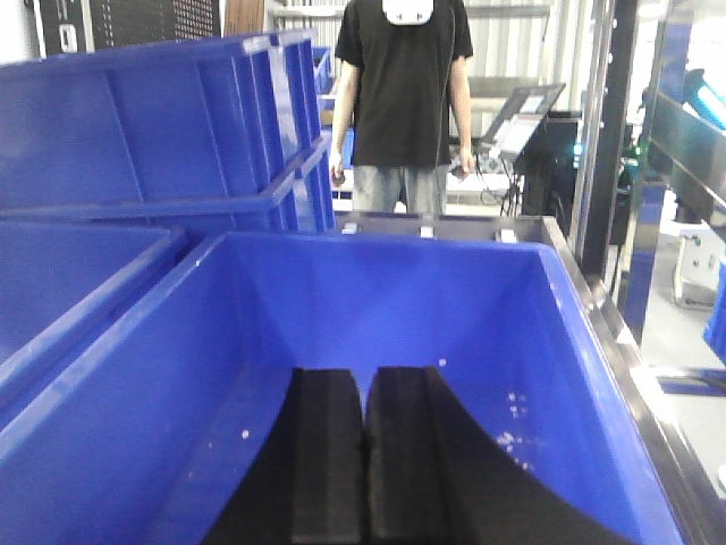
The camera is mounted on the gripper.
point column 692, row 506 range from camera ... 419 millimetres
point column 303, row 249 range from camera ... 589 millimetres
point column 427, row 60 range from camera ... 2180 millimetres
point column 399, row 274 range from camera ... 584 millimetres
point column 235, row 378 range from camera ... 622 millimetres
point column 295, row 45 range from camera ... 742 millimetres
